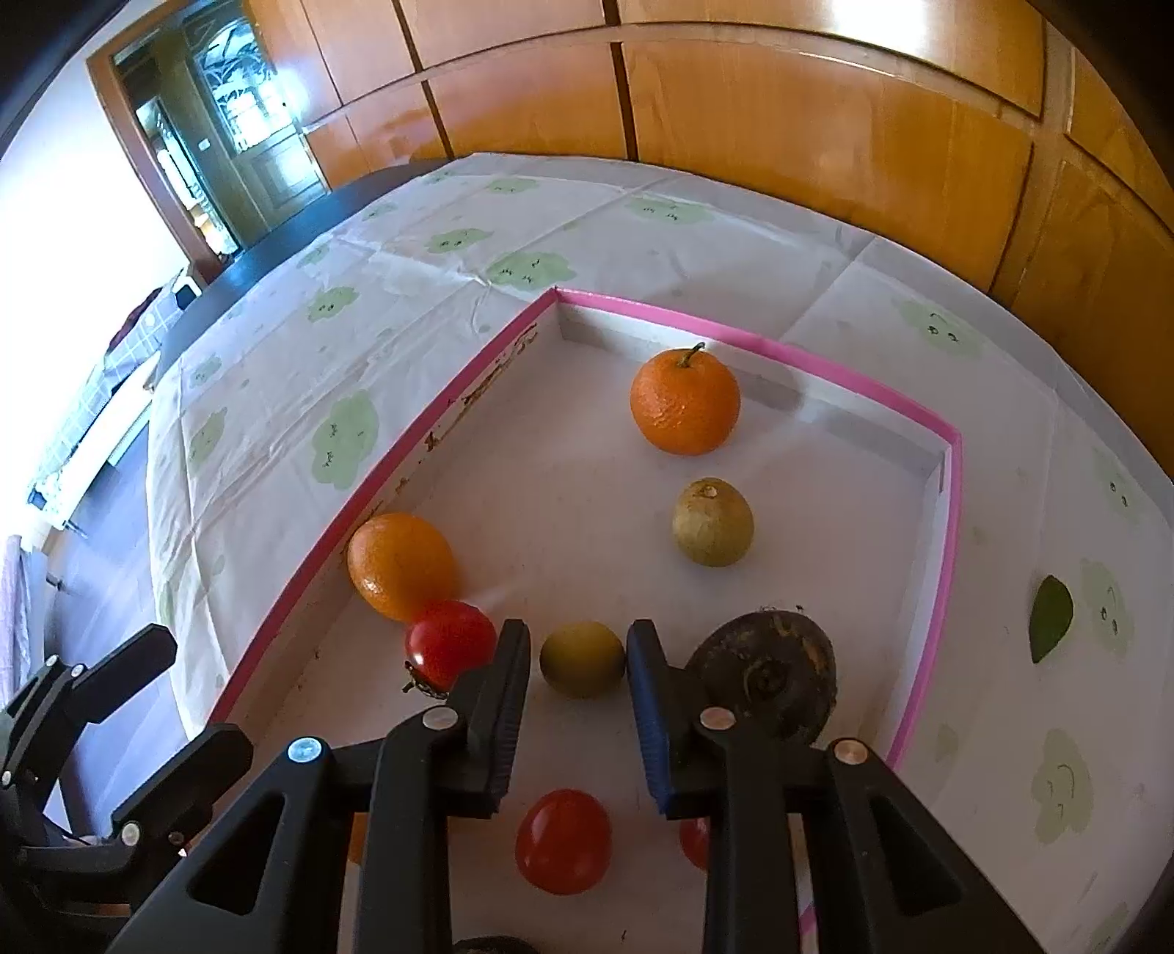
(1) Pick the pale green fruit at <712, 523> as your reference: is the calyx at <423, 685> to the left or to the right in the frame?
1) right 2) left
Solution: 2
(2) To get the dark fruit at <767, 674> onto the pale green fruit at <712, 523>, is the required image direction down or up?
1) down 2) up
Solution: 2
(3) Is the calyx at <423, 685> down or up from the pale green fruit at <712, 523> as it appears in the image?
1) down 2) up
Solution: 1
